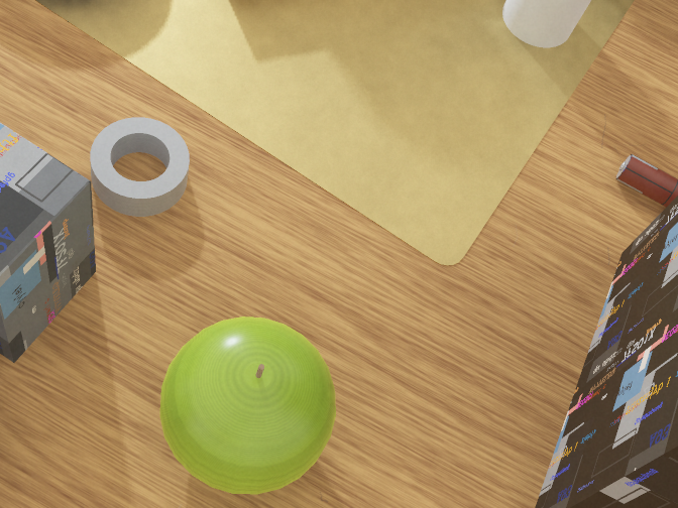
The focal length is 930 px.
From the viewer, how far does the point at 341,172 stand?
55.2 cm

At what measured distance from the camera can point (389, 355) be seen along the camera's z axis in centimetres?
50.2

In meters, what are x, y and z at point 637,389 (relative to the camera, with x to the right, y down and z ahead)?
(0.132, 0.060, 0.416)

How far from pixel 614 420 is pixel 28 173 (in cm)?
28.4

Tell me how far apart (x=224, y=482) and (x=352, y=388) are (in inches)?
4.08

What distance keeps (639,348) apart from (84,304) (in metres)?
0.276

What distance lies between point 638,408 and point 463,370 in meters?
0.120

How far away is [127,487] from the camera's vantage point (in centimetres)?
44.1

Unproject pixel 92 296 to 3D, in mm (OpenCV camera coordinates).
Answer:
(-129, 22, 484)

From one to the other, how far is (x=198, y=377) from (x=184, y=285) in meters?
0.104

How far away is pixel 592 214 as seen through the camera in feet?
1.887

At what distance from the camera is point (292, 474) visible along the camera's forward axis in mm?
413

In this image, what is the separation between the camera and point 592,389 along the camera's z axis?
0.482 metres

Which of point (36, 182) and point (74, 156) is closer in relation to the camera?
point (36, 182)

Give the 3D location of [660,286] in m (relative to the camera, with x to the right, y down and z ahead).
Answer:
(0.156, 0.016, 0.458)

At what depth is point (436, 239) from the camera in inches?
21.37

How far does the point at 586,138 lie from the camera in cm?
60.3

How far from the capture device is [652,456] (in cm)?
36.2

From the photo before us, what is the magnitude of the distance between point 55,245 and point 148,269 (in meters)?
0.083
